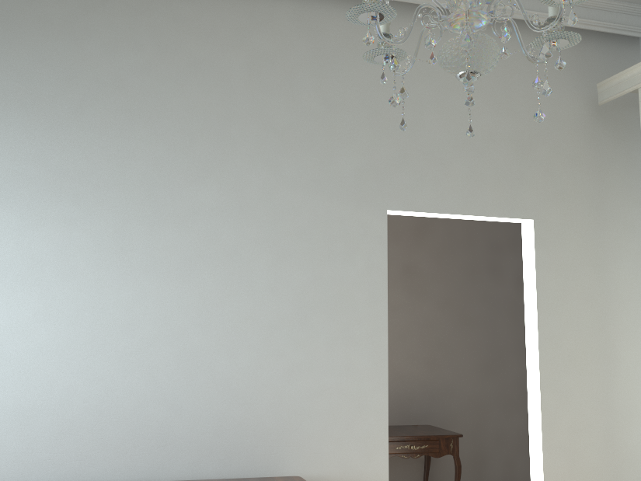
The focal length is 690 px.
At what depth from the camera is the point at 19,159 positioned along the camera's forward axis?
3.20 meters

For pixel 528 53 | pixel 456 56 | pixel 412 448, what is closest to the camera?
pixel 456 56

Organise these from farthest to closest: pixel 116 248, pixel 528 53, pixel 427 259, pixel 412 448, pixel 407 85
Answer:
pixel 427 259
pixel 412 448
pixel 407 85
pixel 116 248
pixel 528 53

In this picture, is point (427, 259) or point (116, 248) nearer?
point (116, 248)

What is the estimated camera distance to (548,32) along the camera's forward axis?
6.04 feet

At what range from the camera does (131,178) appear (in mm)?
3345

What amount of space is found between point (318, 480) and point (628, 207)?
245 centimetres

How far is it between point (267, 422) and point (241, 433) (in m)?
0.14

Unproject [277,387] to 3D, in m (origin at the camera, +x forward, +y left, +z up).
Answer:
(3.43, 0.21, -0.73)

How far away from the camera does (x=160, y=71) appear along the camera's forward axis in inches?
136

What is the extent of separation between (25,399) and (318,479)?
1.45m

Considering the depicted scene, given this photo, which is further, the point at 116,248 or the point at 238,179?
the point at 238,179

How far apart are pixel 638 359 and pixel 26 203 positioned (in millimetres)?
3452

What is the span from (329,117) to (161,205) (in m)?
1.02

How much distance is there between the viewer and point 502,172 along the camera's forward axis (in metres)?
3.98

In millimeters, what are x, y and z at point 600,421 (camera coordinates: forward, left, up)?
(3957, -1576, -1018)

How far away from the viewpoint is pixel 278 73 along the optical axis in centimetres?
364

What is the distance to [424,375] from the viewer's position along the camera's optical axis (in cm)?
543

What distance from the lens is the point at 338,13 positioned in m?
3.79

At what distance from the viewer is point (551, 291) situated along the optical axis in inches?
156

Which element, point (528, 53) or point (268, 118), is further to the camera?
point (268, 118)

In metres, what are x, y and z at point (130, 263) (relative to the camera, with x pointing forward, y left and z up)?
(3.29, 0.91, -0.11)

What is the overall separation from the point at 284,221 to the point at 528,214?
145cm
